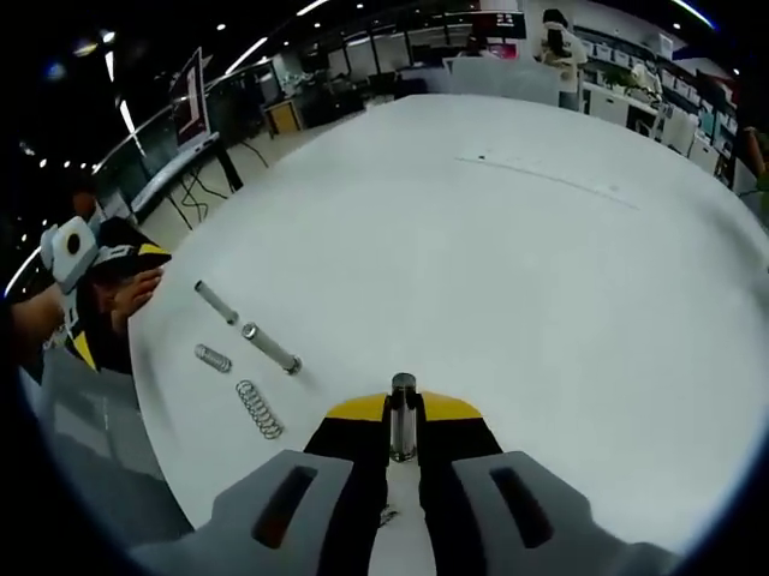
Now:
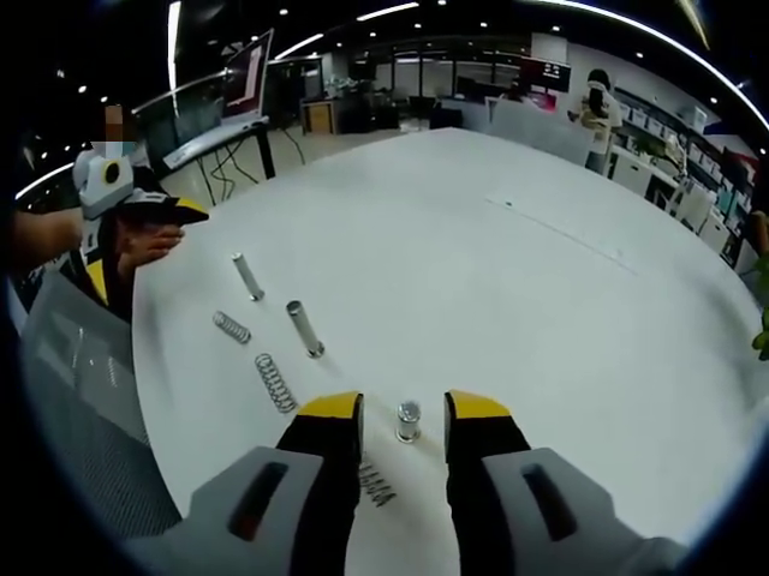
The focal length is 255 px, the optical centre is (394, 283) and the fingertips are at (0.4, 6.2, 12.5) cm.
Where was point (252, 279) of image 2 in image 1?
[222, 303]
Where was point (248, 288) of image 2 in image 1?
[221, 314]
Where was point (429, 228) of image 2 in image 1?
[399, 202]
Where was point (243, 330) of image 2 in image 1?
[223, 359]
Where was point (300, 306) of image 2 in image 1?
[256, 328]
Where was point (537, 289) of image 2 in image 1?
[530, 244]
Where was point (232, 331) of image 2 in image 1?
[214, 362]
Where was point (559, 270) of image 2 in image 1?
[551, 218]
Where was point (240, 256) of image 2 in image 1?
[200, 284]
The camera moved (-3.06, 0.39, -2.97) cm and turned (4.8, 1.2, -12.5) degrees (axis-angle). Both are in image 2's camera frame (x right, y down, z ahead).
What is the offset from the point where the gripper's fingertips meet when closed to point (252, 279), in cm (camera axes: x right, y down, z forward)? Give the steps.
Match in image 1: (222, 303)
Lens distortion: too large to triangulate
Depth ≈ 23.4 cm
Right of the camera ≈ -14.6 cm
Down from the camera ≈ -0.5 cm
Offset = (right, down, depth) − fingertips = (-14.6, -0.5, 23.4) − (0.4, 6.2, 12.5) = (-15.0, -6.7, 10.9) cm
Between the fingers? no
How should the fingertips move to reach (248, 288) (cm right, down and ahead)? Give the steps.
Match in image 1: (221, 314)
Lens distortion: too large to triangulate
Depth ≈ 23.8 cm
Right of the camera ≈ -15.5 cm
Down from the camera ≈ 0.5 cm
Offset = (right, down, depth) − fingertips = (-15.5, 0.5, 23.8) − (0.4, 6.2, 12.5) = (-15.9, -5.7, 11.3) cm
Between the fingers? no
